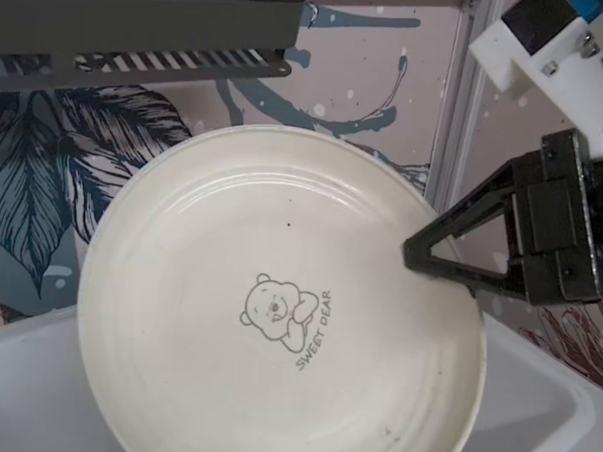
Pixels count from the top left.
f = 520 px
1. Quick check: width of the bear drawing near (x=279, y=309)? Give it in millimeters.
About 34 millimeters.
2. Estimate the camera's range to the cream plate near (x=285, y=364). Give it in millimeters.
About 260 millimeters.
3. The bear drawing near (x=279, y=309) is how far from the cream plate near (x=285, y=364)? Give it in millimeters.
About 28 millimeters.
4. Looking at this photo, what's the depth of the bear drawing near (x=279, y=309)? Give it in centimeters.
About 27.3 centimeters.
